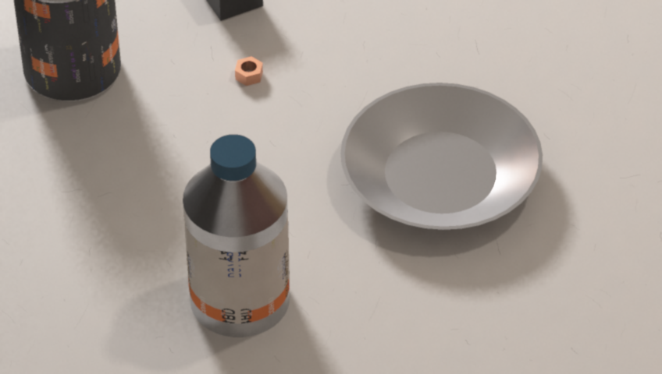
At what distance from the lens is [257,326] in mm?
1654

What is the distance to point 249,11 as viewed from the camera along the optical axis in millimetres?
1879

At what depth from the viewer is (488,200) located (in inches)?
68.32

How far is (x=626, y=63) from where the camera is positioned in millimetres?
1839

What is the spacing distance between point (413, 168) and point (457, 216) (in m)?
0.060

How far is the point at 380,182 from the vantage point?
1.747m

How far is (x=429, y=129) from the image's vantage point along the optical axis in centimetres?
178.5

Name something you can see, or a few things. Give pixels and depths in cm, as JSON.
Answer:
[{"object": "plate", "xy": [441, 156], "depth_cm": 176.8}]

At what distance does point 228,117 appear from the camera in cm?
180.1

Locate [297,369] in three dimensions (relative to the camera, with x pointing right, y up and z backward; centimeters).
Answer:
(-2.3, -12.4, -163.9)

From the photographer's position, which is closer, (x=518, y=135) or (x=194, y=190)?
(x=194, y=190)

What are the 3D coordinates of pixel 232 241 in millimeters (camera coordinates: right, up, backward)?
(-65, -36, -1585)

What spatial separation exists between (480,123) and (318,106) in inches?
4.87

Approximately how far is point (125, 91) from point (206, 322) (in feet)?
0.789

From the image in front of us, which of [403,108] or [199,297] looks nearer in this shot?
[199,297]

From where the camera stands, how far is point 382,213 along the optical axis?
170.5 centimetres

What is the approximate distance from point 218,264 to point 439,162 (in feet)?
0.762
